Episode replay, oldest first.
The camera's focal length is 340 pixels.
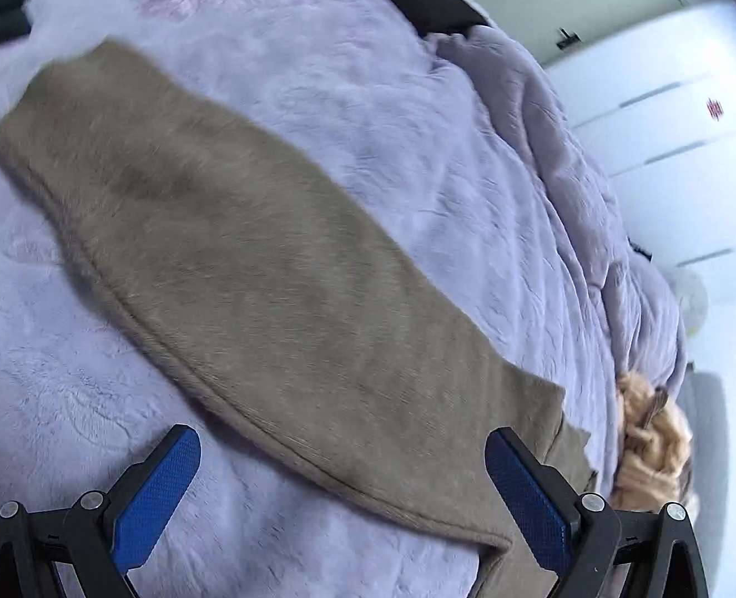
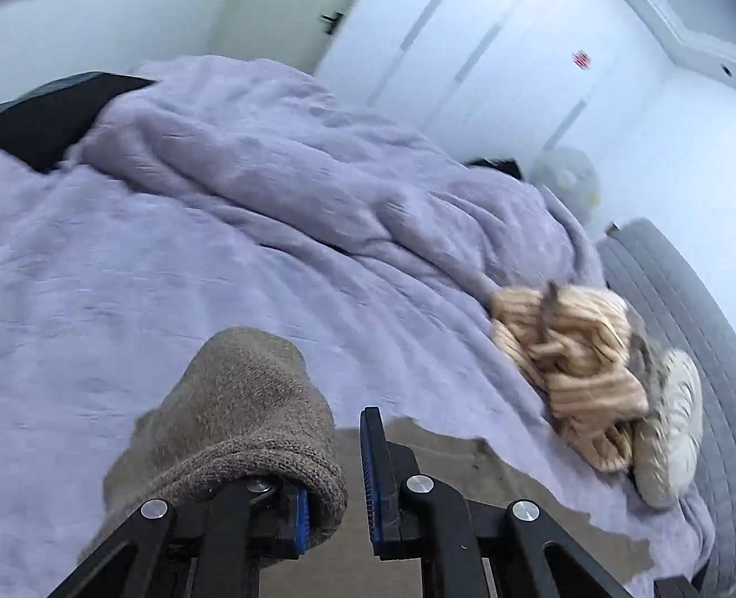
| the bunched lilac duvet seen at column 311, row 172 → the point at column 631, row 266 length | 205.4 centimeters |
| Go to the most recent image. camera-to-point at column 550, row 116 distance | 139.6 centimeters |
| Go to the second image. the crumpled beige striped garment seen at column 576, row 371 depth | 46.9 centimeters |
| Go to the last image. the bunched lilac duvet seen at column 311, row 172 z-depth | 38.9 centimeters |
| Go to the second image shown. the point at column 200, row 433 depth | 9.3 centimeters |
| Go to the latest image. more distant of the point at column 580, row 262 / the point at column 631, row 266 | the point at column 631, row 266 |
